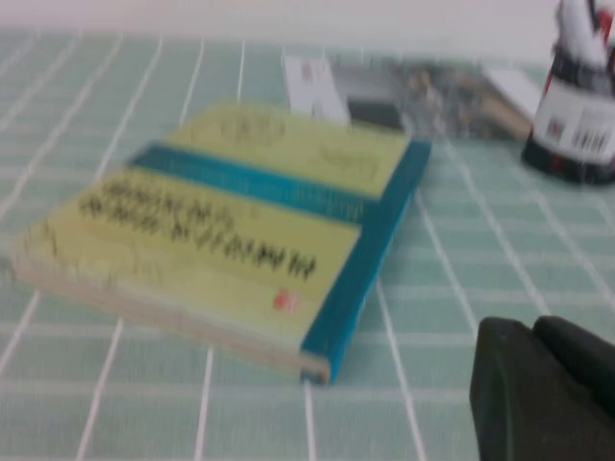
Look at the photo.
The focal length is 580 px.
Question: How far is the point at <381, 444> away from the pen holder @ <577, 126>? Roughly is fine.
Answer: ~33 cm

Question: What's the front-to-back distance from the point at <341, 227> to the point at <506, 57>, relative to the camera? Roughly is fine.
Answer: About 41 cm further away.

Question: How far is it from the point at <341, 227> over to the point at <81, 258>? Roughly is fine.
Answer: It comes to 15 cm.

Question: Tell me how far it is between the point at <248, 42> and the point at <279, 27>. Roughly is fine.
Answer: It comes to 4 cm.

Question: What's the straight distance from the point at <506, 57> over to the point at <210, 362>? Roughly is fine.
Answer: approx 65 cm

